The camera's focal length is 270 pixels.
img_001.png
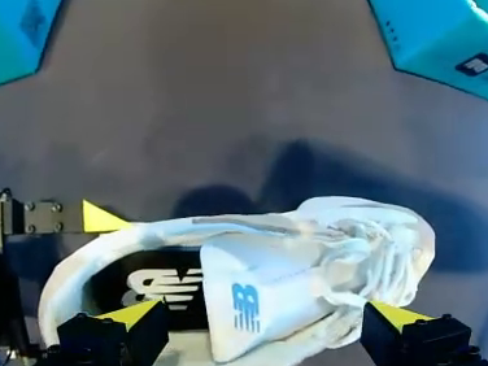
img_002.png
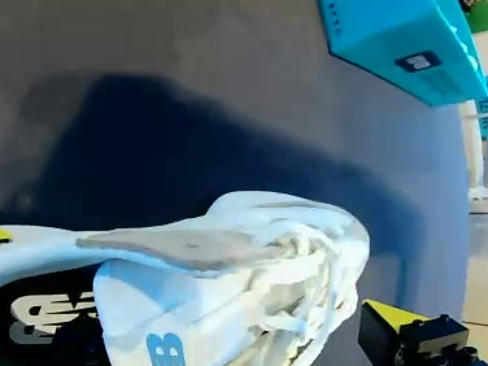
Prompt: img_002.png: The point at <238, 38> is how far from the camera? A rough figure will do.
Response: 22 centimeters

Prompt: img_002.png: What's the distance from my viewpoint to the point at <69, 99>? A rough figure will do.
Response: 15 centimeters

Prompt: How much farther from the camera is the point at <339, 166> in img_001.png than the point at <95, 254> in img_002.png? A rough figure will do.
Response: 17 centimeters

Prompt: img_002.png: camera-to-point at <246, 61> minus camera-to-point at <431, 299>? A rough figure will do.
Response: -20 centimeters

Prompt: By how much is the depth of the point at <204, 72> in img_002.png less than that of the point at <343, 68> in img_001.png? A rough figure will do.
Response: 7 centimeters

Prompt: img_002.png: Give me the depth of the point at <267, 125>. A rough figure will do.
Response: 23 centimeters

